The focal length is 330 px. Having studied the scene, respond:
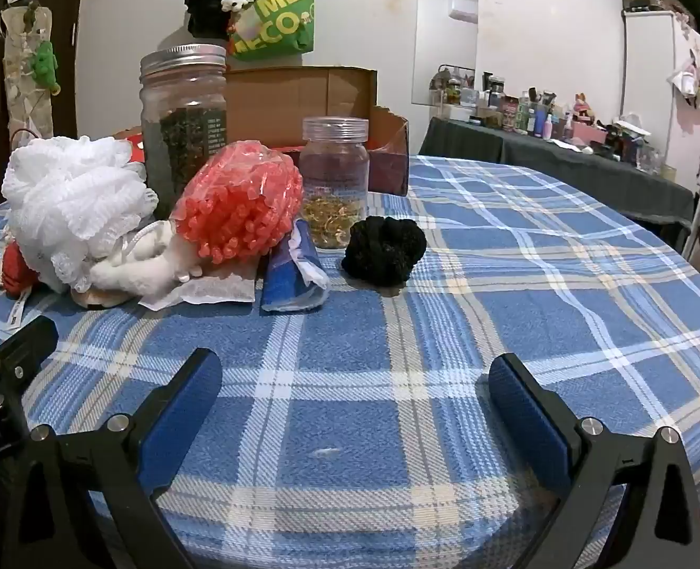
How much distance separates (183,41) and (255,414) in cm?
162.4

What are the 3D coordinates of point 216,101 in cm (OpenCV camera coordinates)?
(-8.0, -10.7, 16.0)

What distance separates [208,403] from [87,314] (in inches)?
3.86

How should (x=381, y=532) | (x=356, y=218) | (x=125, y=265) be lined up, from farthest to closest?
(x=356, y=218) → (x=125, y=265) → (x=381, y=532)

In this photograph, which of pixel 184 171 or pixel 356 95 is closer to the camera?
pixel 184 171

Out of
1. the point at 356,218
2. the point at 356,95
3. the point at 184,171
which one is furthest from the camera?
the point at 356,95

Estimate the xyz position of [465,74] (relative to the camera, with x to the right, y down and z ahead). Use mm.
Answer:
(525, -943, 1185)

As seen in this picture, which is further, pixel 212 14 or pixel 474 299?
pixel 212 14

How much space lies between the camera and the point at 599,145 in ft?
3.328

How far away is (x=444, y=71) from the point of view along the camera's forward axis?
1178 millimetres

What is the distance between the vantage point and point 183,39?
3.318 feet

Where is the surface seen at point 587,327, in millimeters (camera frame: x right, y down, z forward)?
(121, 24, 133)

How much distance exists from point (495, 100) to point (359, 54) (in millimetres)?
604

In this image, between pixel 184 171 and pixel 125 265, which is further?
pixel 184 171

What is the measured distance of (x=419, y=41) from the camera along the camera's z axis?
3.625ft

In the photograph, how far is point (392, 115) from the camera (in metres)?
0.314

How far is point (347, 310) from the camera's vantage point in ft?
0.479

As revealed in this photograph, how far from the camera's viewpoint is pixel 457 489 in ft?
0.242

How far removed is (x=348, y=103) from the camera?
1.540 ft

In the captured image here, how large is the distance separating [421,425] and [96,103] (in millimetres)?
1925

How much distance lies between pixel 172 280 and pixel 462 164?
1.510 ft

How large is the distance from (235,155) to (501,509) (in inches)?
7.19

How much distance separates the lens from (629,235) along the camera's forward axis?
0.741ft
